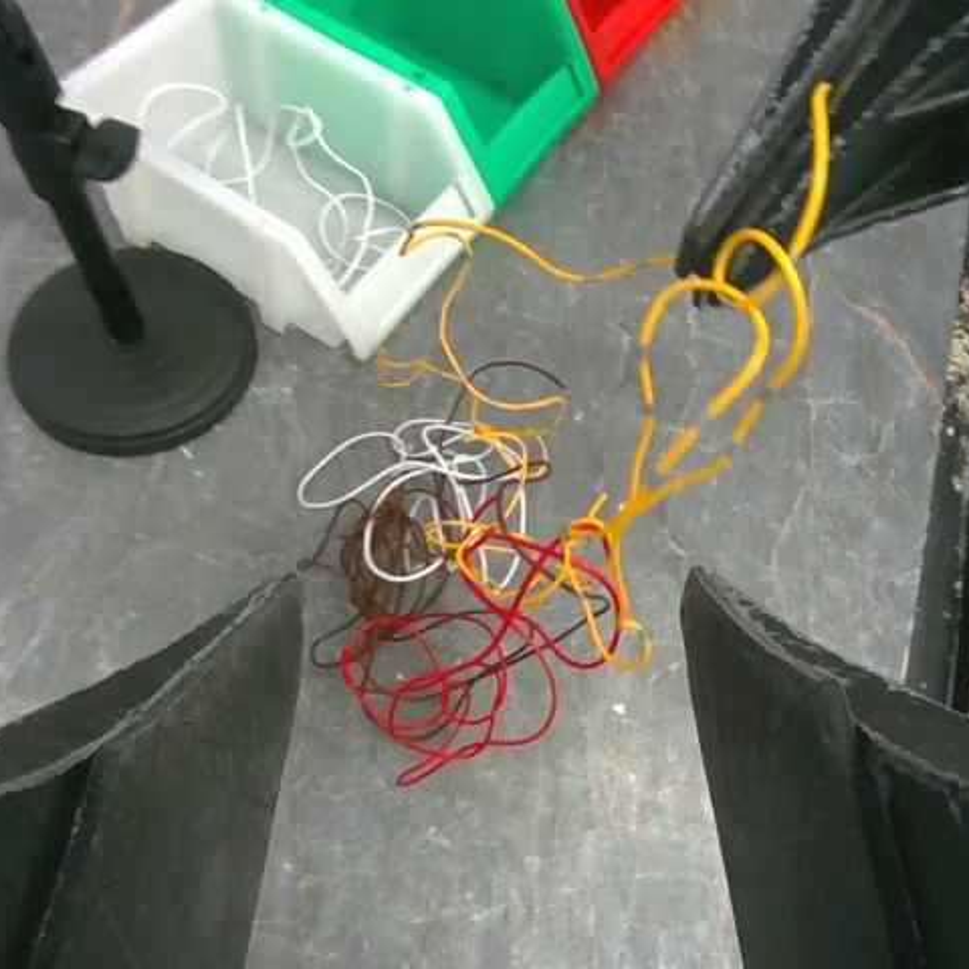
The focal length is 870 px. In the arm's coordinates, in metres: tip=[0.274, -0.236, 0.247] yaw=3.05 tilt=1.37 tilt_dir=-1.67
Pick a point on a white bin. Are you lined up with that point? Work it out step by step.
White bin: pixel (231, 45)
Going straight down, the gripper lands at: (451, 806)
Gap right in the picture: about -0.129 m
Gap up in the picture: about 0.366 m
Picture right, in the arm's axes = (cos(yaw), sin(yaw)) = (cos(3.05), sin(3.05)) = (-0.996, 0.091)
Picture up, in the arm's axes = (-sin(yaw), cos(yaw)) = (-0.091, -0.996)
Move = gap right * picture right + gap up * picture up = -0.129 * (-0.996, 0.091) + 0.366 * (-0.091, -0.996) = (0.095, -0.376) m
Goal = tip + move = (0.274, -0.236) + (0.095, -0.376) = (0.369, -0.612) m
Distance to move = sqrt(0.095^2 + (-0.376)^2) = 0.388 m
Lined up (within 0.02 m)? 0.388 >= 0.02, so no
